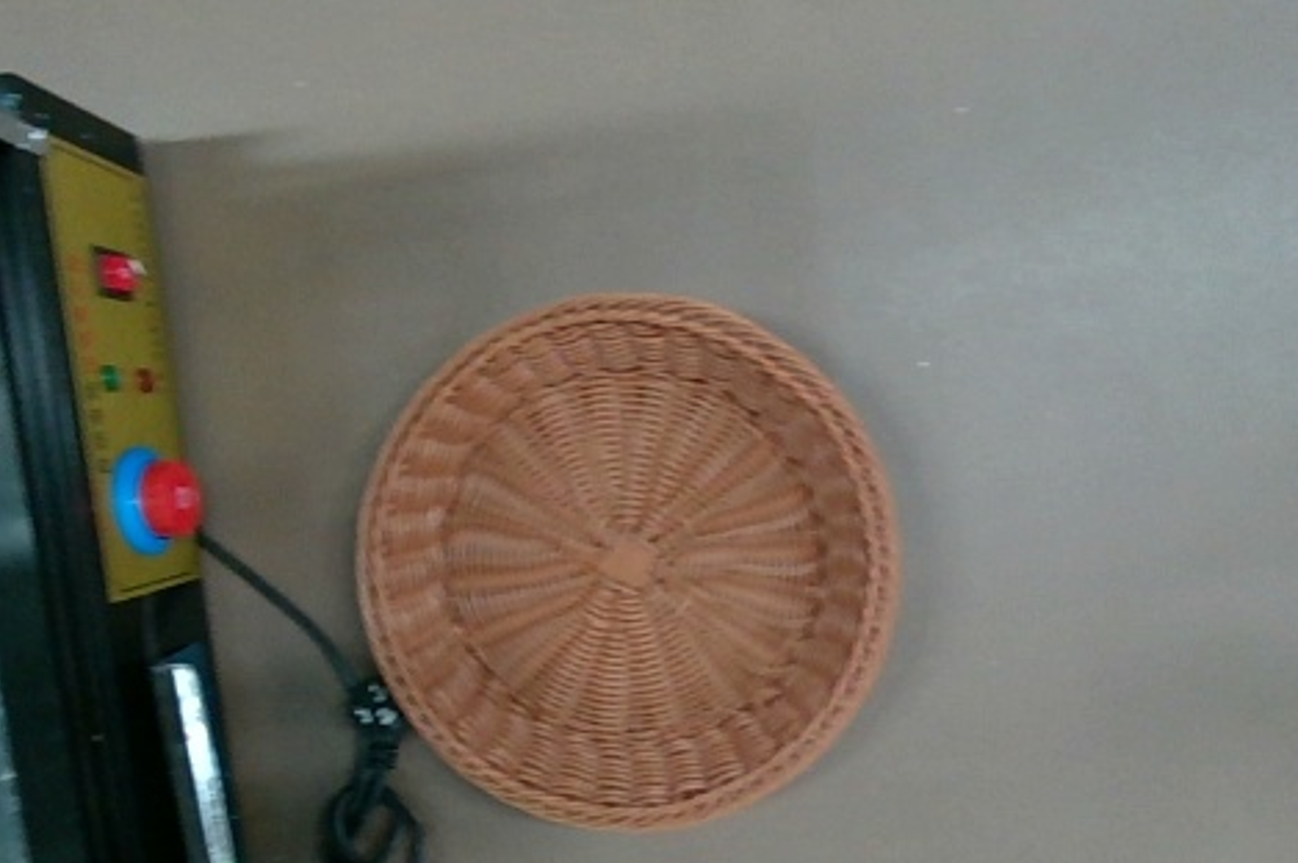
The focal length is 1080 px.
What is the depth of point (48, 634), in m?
0.52
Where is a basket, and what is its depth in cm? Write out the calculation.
Pixel: (629, 532)
Opposite edges: (358, 562), (898, 562)
Span in the image = 898 − 358 = 540 px
Real span ≈ 29.2 cm
Distance = focal length × real span / span in the image = 1080 × 29.2 / 540 = 58.4 cm
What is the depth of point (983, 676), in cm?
63.6
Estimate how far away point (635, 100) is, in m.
0.60
